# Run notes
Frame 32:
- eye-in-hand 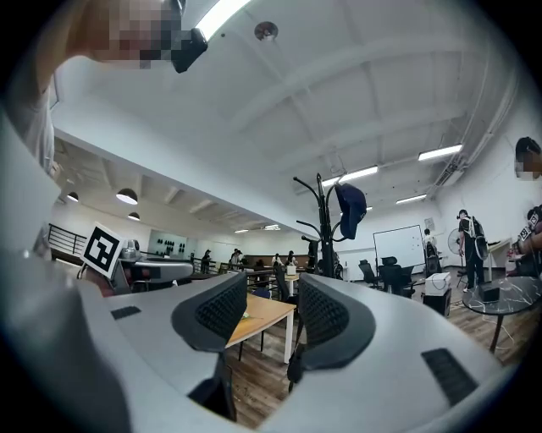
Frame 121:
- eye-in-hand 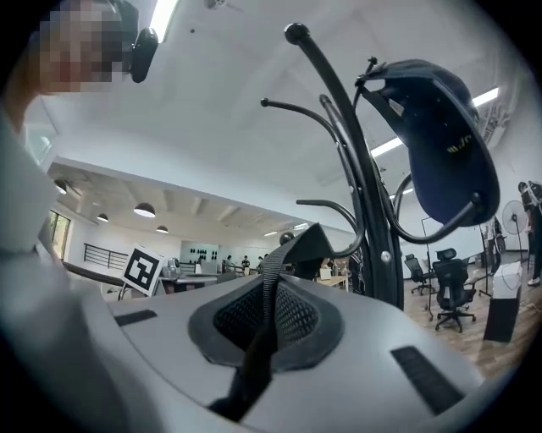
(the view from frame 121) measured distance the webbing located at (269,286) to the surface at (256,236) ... 6.3 m
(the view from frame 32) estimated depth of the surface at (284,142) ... 2.7 m
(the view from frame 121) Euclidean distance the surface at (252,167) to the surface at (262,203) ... 0.7 m
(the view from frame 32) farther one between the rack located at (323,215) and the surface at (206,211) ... the surface at (206,211)
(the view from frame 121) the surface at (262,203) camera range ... 2.1 m
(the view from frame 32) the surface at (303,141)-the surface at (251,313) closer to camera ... the surface at (251,313)
